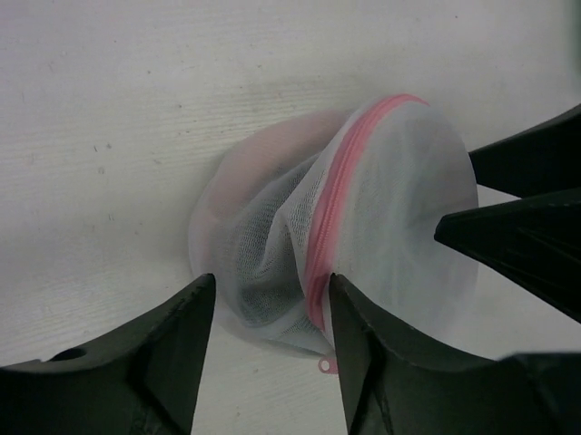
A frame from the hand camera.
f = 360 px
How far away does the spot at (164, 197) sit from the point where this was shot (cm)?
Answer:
24.1 centimeters
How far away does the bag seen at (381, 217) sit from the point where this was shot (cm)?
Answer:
17.7 centimeters
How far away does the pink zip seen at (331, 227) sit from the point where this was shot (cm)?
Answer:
14.8 centimeters
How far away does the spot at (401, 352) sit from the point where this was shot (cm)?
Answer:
7.1 centimeters
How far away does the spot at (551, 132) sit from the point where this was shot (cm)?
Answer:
21.0 centimeters
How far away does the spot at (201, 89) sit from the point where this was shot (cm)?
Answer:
24.3 centimeters
